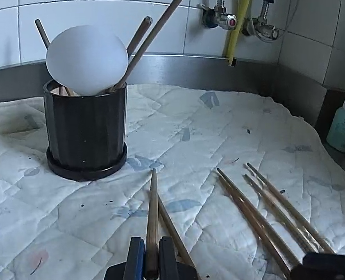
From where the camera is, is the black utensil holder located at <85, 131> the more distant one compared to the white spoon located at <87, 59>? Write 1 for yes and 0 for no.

1

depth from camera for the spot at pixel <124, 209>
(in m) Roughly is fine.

Approximately 0.27 m.

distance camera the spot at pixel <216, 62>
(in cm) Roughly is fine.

Somewhere near 56 cm.

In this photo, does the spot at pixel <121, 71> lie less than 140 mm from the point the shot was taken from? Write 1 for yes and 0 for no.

0

